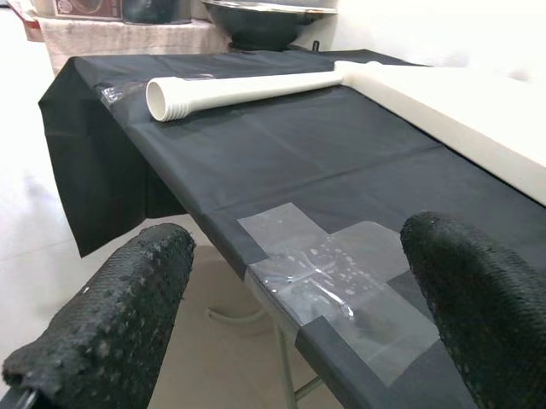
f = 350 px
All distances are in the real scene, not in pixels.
Straight-line distance, the spot at pixel <235, 379> to the spot at pixel <172, 13>: 114 cm.
Straight-line distance, the spot at pixel <349, 90> to the spot at pixel <171, 158>: 41 cm.
Straight-line distance, the spot at pixel <167, 260> to the spot at pixel <360, 223>: 22 cm.
The distance from the camera to the spot at pixel <124, 360> is 6 cm.
Relative to the camera, the spot at pixel <235, 379> sits at a depth of 82 cm.
Judging by eye, the spot at pixel <172, 13> is 112 cm from the camera.
